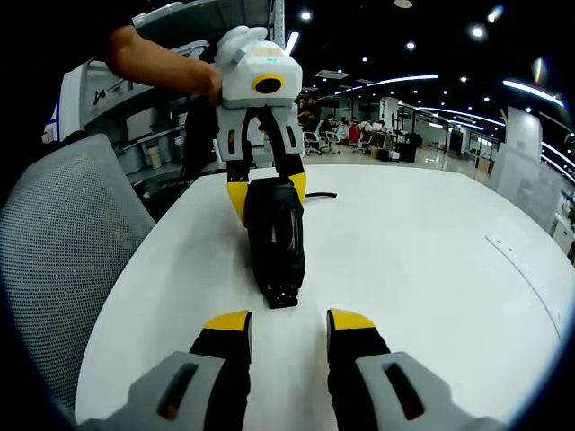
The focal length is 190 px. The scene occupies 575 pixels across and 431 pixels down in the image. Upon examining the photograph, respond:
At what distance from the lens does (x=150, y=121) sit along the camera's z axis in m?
1.686

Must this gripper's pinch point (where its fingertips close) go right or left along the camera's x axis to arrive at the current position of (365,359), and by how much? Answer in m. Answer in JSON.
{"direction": "right", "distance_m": 0.024}

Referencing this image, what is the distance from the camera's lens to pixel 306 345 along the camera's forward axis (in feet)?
0.382

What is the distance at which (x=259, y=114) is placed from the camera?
0.605 ft

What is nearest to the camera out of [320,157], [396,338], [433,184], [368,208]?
[396,338]

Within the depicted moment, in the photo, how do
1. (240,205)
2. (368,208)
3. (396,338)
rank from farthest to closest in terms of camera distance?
(368,208)
(240,205)
(396,338)

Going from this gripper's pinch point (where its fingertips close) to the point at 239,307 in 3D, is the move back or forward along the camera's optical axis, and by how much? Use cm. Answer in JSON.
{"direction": "forward", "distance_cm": 2.1}

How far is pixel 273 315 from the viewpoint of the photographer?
0.140 m

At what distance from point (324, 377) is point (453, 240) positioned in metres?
0.264

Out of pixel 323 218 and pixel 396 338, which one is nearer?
pixel 396 338

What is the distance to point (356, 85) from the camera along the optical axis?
466.6 cm

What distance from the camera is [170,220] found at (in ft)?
0.921

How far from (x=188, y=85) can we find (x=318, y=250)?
0.866 feet

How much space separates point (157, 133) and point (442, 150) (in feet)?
20.874

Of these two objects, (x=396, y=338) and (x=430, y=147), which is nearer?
(x=396, y=338)

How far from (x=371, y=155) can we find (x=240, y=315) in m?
4.812

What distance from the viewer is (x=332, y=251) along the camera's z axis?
20.9 cm

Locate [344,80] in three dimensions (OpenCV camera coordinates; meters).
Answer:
(1.632, -4.364, 4.506)

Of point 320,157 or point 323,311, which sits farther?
point 320,157

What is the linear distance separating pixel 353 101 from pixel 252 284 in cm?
651.5

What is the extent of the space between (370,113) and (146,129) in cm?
595.0

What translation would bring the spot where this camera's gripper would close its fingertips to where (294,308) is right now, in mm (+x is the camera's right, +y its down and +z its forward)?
(-2, 10, 21)

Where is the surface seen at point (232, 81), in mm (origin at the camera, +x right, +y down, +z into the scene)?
(-52, -122, 126)

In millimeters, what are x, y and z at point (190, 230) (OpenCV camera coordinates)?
(-151, 13, 254)

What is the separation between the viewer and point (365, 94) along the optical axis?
4.781 m

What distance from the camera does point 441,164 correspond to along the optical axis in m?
3.612

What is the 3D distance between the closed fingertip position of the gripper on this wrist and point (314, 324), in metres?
0.024
